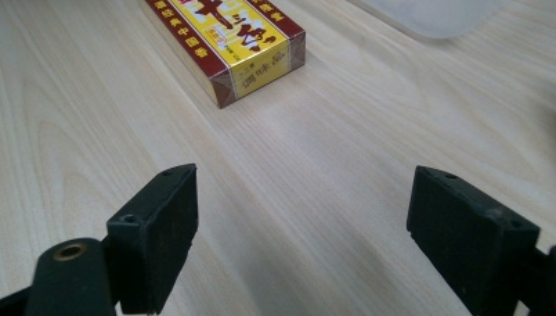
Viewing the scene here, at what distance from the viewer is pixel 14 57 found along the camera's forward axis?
0.654 feet

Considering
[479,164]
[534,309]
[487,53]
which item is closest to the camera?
[534,309]

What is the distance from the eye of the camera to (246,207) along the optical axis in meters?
0.135

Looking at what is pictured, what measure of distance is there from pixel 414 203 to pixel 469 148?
2.88 inches

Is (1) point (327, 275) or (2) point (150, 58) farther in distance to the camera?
(2) point (150, 58)

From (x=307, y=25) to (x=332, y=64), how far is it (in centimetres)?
4.0

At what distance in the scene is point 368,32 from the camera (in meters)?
0.192

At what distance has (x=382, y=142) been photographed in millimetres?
149

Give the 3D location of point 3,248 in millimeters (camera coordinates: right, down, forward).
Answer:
(-122, 40, 131)

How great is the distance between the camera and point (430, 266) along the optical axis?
0.387 feet

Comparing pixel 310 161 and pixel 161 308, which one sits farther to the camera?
pixel 310 161

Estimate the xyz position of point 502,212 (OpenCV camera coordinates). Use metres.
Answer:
(0.050, 0.012, 0.067)

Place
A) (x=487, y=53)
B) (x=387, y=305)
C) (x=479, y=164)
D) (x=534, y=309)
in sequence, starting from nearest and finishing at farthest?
(x=534, y=309), (x=387, y=305), (x=479, y=164), (x=487, y=53)

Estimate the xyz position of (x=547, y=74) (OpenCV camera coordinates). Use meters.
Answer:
(0.149, -0.046, 0.168)

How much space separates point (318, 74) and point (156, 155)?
3.96 inches

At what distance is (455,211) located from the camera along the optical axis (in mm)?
75

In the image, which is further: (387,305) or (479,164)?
(479,164)

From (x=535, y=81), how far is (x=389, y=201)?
0.115 metres

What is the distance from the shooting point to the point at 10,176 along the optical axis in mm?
150

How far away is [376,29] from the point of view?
19.4 centimetres

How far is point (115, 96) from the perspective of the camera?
0.175 metres

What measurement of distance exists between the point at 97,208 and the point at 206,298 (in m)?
0.068

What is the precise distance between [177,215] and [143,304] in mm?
21
